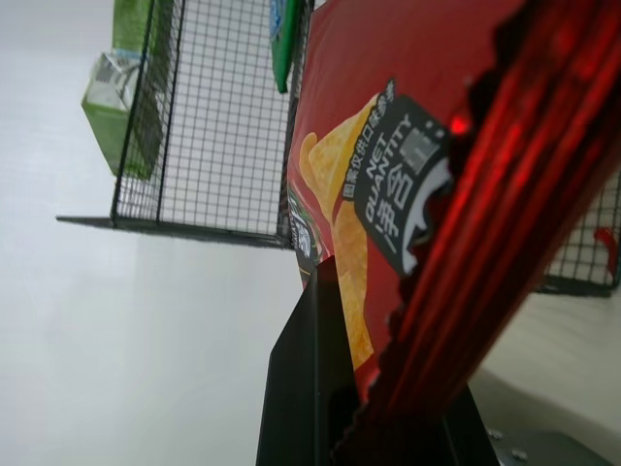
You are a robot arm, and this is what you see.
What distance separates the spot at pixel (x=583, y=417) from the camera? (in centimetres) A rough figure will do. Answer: 25 cm.
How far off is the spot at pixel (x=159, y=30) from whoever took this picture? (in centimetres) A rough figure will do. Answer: 37 cm.
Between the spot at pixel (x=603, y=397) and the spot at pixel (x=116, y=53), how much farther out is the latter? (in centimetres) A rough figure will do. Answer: 12 cm.
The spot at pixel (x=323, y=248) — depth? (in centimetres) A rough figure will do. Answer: 9 cm.
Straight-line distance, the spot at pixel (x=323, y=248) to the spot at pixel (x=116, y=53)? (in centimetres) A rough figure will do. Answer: 37 cm.
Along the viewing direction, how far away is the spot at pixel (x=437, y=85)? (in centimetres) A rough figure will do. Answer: 6 cm.
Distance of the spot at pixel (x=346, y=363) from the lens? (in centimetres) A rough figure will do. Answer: 7 cm.
